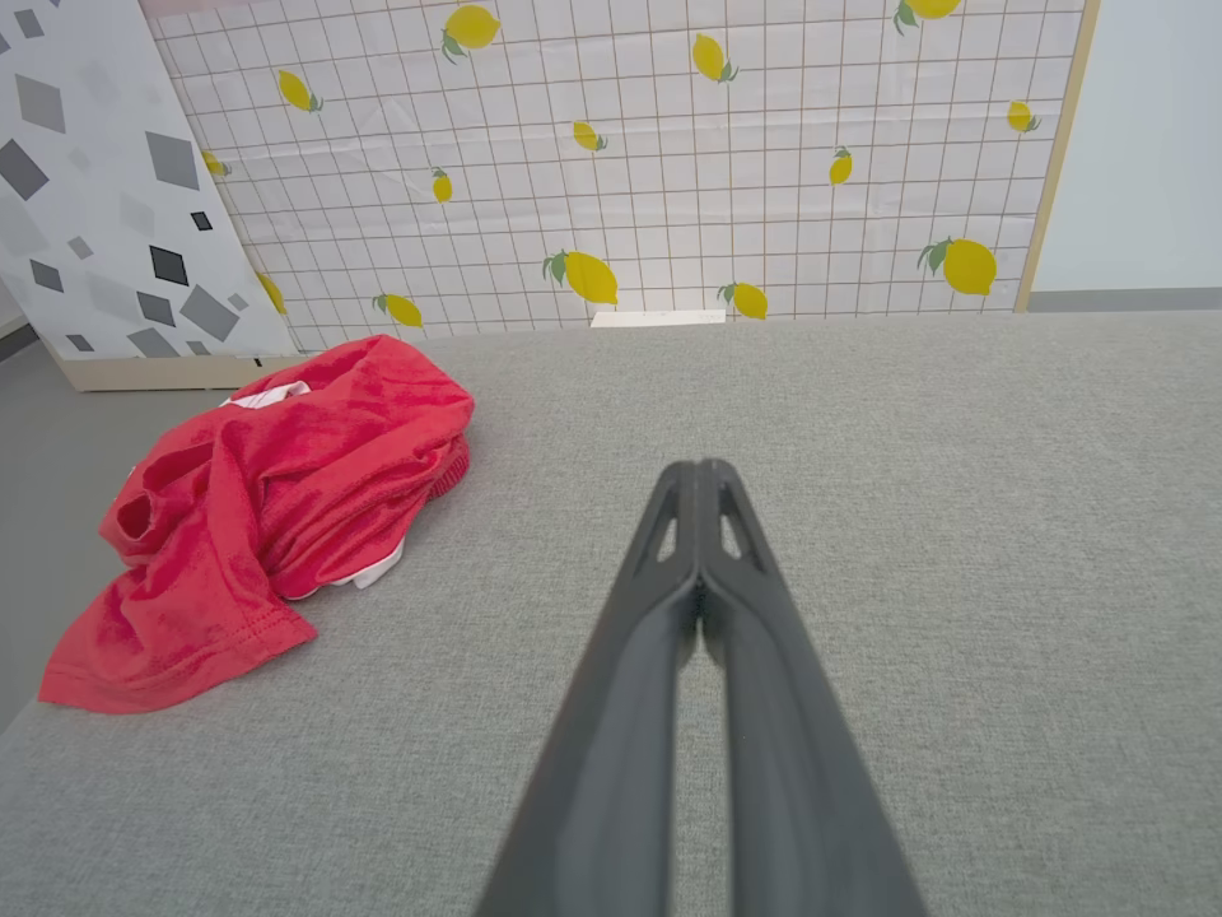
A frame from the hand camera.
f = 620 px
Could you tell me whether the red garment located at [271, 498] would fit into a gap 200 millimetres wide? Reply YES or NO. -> YES
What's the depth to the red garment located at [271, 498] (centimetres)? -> 28.3 centimetres
